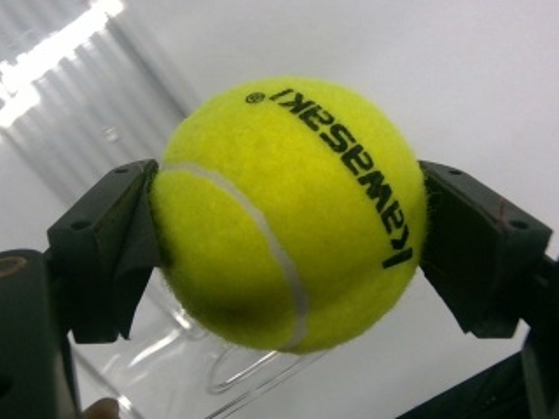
Checking: how far is the fuzzy yellow tennis ball at [289, 213] from my camera right now? Tell me briefly.
From the lens, the fuzzy yellow tennis ball at [289, 213] is about 75 millimetres away.
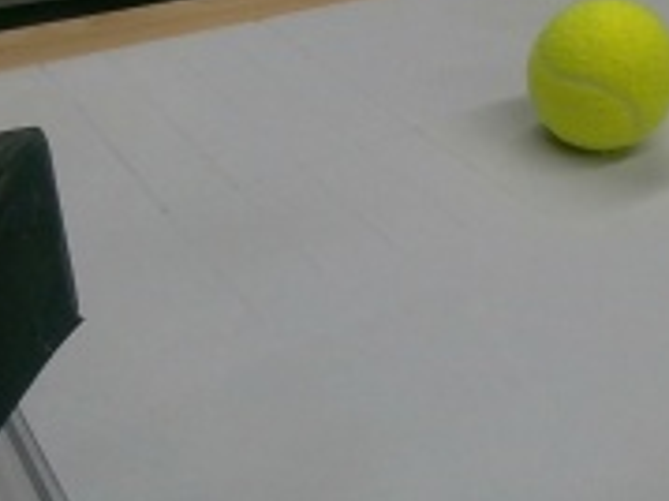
Checking: how far is the spot at pixel [483, 416] from my camera right now? Tell me briefly.
From the lens, the spot at pixel [483, 416] is about 234 millimetres away.
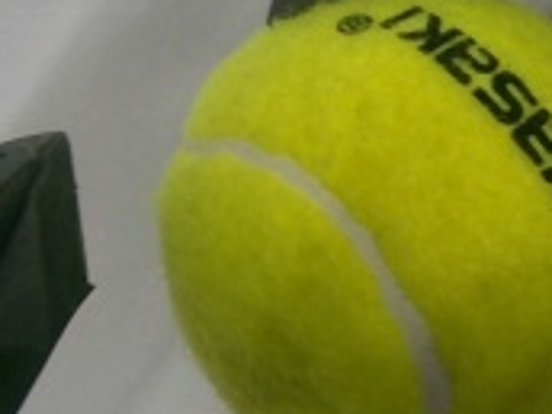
Checking: how far is the yellow tennis ball at [418, 229] from my camera right now? Tell me briefly.
From the lens, the yellow tennis ball at [418, 229] is about 82 millimetres away.
